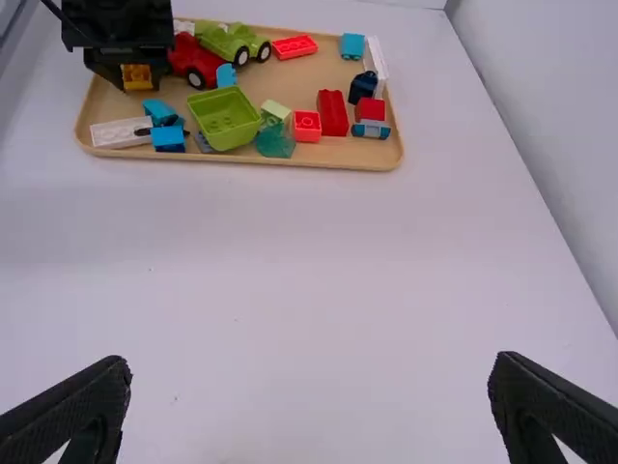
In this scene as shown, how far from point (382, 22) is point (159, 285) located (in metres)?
0.58

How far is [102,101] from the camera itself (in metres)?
0.45

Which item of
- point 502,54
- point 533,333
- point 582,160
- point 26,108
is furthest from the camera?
point 502,54

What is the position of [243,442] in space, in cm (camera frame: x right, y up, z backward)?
(-5.1, -15.8, -28.9)

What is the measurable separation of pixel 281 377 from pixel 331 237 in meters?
0.15

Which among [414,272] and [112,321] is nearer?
[112,321]

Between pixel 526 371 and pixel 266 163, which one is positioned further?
pixel 266 163

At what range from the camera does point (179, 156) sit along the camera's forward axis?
1.344 ft

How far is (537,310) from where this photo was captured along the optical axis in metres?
0.40

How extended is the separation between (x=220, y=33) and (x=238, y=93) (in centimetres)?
12.6

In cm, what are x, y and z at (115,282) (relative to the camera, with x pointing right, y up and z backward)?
(-17.5, -4.1, -33.9)

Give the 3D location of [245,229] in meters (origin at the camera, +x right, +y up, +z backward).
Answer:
(-0.066, 0.007, -0.390)

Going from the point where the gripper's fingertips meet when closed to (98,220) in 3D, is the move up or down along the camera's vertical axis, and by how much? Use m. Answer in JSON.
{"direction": "up", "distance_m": 0.050}

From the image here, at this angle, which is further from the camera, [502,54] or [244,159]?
[502,54]

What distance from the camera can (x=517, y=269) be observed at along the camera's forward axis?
1.379 feet

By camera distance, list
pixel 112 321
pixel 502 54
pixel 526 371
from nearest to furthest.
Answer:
pixel 526 371 → pixel 112 321 → pixel 502 54

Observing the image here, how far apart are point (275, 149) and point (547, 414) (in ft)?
1.30

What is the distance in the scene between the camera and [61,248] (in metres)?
0.35

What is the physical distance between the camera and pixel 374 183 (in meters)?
0.45

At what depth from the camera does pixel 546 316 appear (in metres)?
0.39

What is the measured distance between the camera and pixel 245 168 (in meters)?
0.43

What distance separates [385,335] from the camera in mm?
354

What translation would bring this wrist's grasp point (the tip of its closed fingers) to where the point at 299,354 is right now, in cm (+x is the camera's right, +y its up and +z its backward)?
(-1.0, -6.8, -23.7)

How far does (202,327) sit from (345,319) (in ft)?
0.42

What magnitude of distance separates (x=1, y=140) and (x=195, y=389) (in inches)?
13.34

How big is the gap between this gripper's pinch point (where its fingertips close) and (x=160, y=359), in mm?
258

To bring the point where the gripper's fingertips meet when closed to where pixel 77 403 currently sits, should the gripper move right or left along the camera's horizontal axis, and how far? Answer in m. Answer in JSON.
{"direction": "left", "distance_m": 0.047}
